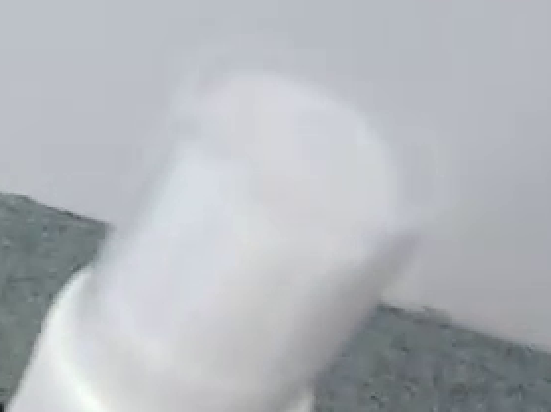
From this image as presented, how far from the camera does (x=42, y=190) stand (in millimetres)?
520

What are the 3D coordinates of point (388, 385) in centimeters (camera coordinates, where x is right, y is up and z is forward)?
(5.6, -9.0, 45.6)

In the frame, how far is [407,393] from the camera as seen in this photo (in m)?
0.455

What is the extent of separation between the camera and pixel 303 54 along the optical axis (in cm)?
43.1

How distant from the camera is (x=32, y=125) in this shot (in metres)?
0.487

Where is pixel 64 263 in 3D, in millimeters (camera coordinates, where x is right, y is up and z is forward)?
(-112, -30, 464)

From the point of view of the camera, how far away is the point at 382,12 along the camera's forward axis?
412 mm

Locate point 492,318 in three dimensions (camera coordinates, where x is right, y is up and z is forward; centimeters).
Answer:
(12.0, -6.4, 52.0)

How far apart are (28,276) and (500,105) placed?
0.246 meters

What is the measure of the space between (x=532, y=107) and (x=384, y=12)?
0.270ft

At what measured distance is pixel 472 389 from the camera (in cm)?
46.6

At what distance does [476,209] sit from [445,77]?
0.082 meters

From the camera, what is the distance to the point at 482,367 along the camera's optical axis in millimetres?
478

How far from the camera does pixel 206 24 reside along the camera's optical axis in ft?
1.405

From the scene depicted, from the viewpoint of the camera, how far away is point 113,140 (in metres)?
0.484

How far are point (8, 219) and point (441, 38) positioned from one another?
24.3 centimetres
